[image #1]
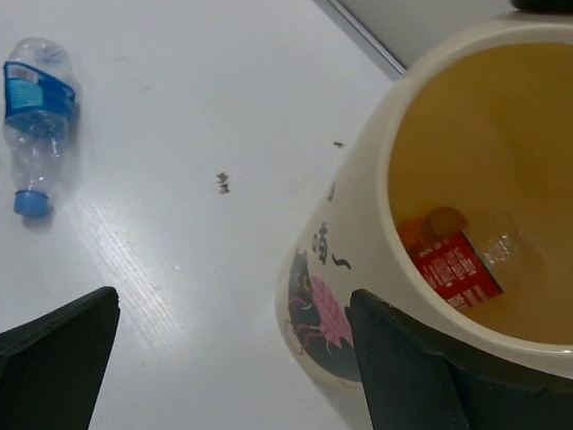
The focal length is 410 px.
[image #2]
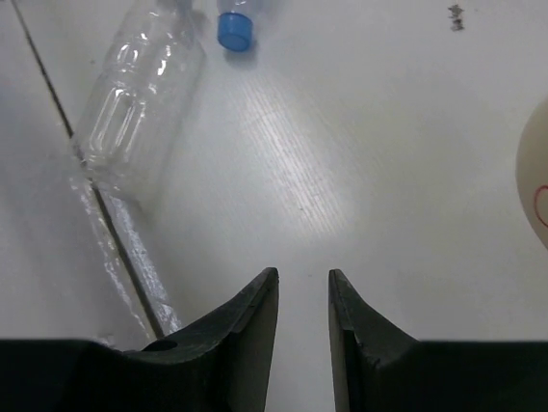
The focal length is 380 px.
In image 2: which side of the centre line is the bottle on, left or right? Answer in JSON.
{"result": "left"}
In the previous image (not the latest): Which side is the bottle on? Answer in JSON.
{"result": "left"}
